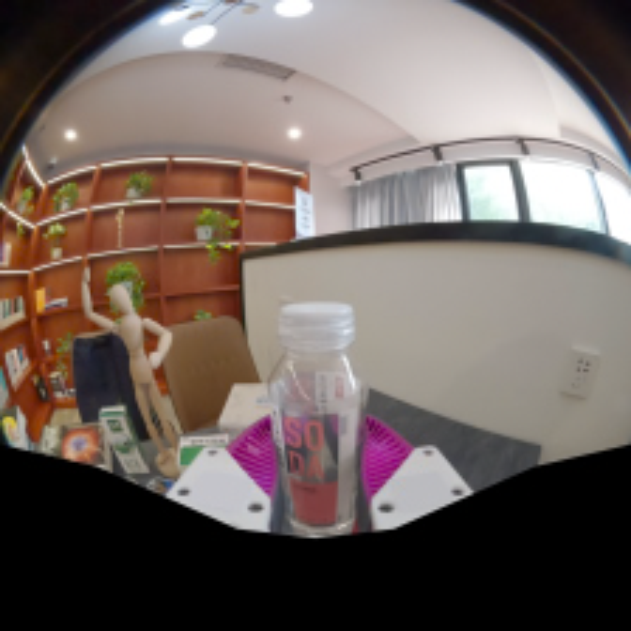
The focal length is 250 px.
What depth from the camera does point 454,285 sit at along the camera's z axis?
43.5 centimetres

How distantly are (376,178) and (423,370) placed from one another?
2.620 m

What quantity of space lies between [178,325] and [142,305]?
50.39 inches

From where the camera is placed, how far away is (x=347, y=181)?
2.710 metres

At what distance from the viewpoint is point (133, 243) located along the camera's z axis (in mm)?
1696

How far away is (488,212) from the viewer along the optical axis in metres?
1.627

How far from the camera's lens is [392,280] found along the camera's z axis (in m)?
0.556

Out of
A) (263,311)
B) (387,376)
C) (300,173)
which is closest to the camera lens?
(387,376)

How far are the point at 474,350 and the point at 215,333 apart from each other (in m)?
0.909

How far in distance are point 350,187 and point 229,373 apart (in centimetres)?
273.7

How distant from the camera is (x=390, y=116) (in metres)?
1.342

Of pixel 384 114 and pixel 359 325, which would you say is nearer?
pixel 359 325

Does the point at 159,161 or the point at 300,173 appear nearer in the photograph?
the point at 159,161

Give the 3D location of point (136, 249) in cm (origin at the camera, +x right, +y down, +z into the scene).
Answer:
(-156.2, -56.1, 164.3)

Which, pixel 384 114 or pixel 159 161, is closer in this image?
pixel 384 114

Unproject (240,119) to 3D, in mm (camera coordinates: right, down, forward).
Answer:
(-628, -1601, 1463)

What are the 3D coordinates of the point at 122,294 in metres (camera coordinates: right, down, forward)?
(-0.257, -0.026, 0.248)

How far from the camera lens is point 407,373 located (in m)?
0.553

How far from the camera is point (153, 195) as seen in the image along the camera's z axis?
1726mm

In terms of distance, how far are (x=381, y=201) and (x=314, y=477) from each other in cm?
282.6

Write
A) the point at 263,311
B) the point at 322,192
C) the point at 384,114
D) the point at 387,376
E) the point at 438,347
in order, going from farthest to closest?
the point at 322,192 > the point at 384,114 > the point at 263,311 > the point at 387,376 > the point at 438,347

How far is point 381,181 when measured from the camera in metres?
2.426

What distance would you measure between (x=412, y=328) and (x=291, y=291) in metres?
0.498
